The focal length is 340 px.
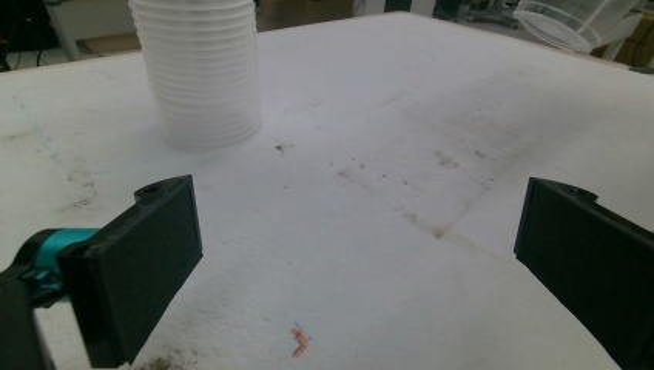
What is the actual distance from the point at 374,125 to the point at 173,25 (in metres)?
0.156

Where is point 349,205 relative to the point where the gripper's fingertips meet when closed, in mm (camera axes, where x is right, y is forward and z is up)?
(3, 78, -4)

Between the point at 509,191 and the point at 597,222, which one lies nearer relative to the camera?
the point at 597,222

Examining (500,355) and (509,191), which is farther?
(509,191)

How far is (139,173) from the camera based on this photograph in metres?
0.200

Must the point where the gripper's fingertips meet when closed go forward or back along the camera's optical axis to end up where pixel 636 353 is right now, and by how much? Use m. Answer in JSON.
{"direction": "back", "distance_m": 0.050}

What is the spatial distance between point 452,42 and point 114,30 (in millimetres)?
1660

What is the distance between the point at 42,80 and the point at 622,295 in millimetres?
398

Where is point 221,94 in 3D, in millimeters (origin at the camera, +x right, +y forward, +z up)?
(-66, 207, 56)

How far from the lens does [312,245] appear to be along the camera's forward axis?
166mm

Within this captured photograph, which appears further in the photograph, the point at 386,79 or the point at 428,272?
the point at 386,79

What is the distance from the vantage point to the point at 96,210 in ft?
0.572

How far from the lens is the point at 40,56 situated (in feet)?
5.062

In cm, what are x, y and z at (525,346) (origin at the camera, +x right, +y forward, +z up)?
(7.9, 13.2, -6.4)

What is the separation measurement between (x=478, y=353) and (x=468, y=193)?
0.104m

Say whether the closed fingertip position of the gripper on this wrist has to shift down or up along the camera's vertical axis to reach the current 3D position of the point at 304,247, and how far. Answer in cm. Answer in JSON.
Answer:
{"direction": "down", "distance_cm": 2.3}

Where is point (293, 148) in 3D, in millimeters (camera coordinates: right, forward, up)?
(-23, 234, 25)

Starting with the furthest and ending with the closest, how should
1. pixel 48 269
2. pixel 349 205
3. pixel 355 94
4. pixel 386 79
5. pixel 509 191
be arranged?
1. pixel 386 79
2. pixel 355 94
3. pixel 509 191
4. pixel 349 205
5. pixel 48 269

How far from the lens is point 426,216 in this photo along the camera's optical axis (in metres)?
0.189

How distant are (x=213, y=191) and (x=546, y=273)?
16.3cm

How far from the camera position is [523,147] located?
262 millimetres

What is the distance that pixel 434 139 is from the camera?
10.21 inches

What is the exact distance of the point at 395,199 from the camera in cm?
19.9

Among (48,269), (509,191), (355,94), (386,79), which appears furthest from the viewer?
(386,79)

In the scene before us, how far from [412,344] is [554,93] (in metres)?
0.354

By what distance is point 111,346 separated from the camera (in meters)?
0.059

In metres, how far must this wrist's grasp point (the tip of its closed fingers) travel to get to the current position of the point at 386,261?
0.060
